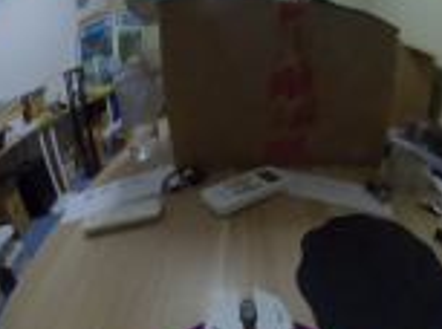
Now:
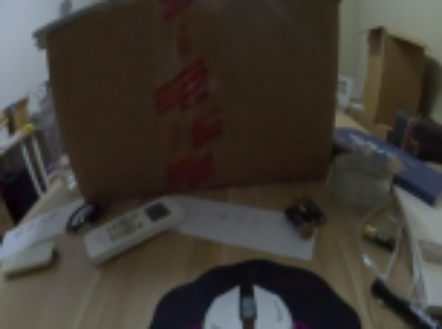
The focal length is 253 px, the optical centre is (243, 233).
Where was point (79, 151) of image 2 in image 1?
[183, 119]
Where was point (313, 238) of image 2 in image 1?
[389, 203]
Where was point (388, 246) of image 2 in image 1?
[436, 212]
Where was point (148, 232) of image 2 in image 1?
[266, 191]
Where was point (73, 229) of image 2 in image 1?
[172, 189]
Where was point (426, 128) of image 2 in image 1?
[435, 133]
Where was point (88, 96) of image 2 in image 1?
[205, 68]
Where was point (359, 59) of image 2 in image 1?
hidden
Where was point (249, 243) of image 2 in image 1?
[349, 204]
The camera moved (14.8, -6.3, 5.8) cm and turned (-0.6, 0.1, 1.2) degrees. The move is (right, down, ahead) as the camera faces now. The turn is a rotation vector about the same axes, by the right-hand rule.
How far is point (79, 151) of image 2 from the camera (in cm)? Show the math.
Same point in image 1: (183, 119)
Lens distortion: too large to triangulate
Depth ≈ 30.6 cm
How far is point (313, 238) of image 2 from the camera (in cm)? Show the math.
Same point in image 1: (389, 203)
Lens distortion: too large to triangulate
Depth ≈ 29.8 cm
